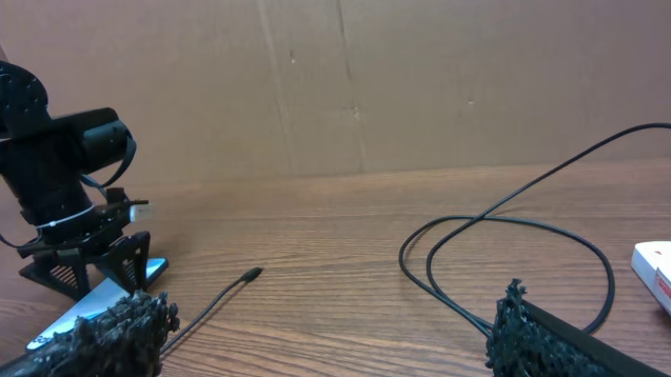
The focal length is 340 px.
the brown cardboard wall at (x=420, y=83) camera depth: 56 cm
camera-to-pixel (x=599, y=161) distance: 53 cm
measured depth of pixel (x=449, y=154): 60 cm
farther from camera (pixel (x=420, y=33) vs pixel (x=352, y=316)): pixel (x=420, y=33)
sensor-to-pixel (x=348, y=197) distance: 58 cm
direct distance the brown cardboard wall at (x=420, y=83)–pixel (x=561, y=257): 33 cm
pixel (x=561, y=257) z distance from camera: 36 cm
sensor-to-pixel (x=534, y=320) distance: 8 cm
